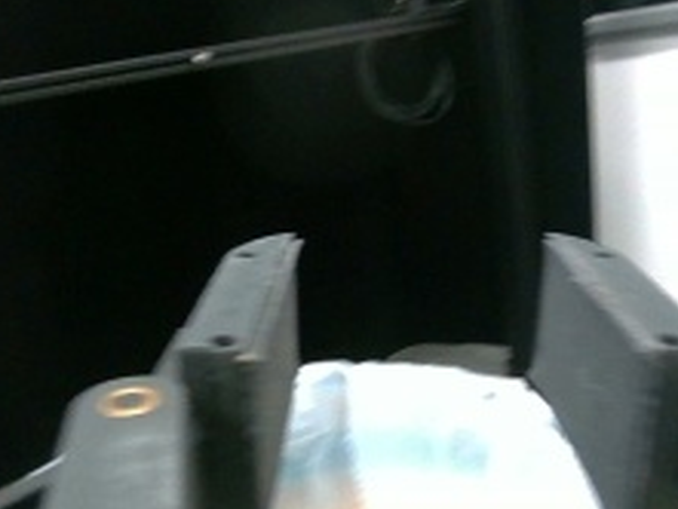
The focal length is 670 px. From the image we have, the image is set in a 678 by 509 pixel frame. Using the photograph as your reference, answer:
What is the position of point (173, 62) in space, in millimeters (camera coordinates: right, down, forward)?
(-313, -364, 1271)

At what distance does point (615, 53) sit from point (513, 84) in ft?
1.022

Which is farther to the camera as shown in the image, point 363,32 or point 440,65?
point 440,65

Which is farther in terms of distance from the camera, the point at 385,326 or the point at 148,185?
the point at 385,326

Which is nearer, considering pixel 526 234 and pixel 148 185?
pixel 148 185

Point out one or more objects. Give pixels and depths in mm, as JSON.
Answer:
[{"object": "blurred bag", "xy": [437, 476], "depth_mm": 271}]

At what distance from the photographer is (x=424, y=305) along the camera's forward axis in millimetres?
1776

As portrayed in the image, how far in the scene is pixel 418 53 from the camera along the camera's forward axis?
5.216 ft

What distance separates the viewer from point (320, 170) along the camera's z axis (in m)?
1.529

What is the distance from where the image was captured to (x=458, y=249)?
5.816ft

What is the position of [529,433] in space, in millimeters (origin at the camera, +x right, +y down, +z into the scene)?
(70, 66, 244)

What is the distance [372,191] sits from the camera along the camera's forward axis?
1615mm

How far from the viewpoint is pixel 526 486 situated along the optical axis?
24.8cm

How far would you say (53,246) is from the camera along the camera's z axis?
4.134 feet

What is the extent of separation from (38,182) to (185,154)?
0.278 m

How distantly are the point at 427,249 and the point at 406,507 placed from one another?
147.3 cm

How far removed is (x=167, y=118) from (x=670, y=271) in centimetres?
130.7

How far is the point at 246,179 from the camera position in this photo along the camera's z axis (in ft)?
4.720
